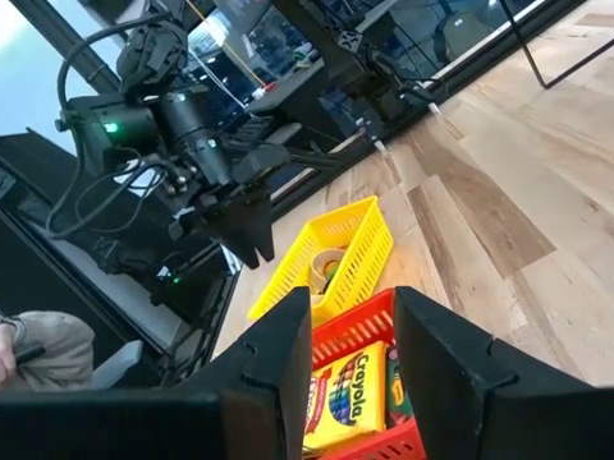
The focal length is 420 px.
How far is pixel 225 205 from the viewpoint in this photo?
0.427m

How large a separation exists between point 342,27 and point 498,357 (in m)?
0.670

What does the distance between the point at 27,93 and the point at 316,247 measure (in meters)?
3.329

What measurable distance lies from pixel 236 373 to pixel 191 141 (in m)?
0.398

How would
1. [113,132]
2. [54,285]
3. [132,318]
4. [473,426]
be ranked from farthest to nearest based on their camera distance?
[132,318]
[54,285]
[113,132]
[473,426]

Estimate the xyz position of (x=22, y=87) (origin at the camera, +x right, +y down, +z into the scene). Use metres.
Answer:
(-1.995, -1.001, 2.972)

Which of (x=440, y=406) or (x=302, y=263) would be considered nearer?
(x=440, y=406)

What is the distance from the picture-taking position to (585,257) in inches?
10.85

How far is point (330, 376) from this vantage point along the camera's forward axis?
0.295m

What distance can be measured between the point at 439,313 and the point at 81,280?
301.9 centimetres

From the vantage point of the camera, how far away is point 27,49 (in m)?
2.974

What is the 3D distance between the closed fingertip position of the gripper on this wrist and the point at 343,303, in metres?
0.262

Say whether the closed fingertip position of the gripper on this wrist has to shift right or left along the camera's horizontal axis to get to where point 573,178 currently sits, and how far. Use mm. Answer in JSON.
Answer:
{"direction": "right", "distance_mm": 210}

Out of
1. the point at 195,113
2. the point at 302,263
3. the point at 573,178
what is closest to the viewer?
the point at 573,178

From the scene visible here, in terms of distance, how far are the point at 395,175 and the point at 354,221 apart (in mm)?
162

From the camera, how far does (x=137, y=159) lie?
0.423m

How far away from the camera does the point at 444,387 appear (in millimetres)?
73

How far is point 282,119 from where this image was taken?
1.216 meters

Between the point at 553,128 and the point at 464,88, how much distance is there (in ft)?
0.937

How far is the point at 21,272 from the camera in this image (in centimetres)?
243.7

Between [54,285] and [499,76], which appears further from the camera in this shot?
[54,285]

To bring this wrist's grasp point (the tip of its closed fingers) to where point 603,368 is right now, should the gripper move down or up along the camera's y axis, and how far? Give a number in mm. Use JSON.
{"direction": "down", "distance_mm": 55}

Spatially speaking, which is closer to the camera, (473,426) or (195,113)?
(473,426)

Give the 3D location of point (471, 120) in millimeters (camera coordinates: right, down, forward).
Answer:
(225, -149, 560)

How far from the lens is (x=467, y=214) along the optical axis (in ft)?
1.328

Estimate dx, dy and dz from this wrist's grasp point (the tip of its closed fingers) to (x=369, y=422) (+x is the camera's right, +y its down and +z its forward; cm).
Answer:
(2.2, 9.3, 13.1)

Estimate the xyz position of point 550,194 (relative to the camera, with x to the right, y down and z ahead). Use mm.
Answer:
(207, -30, 344)
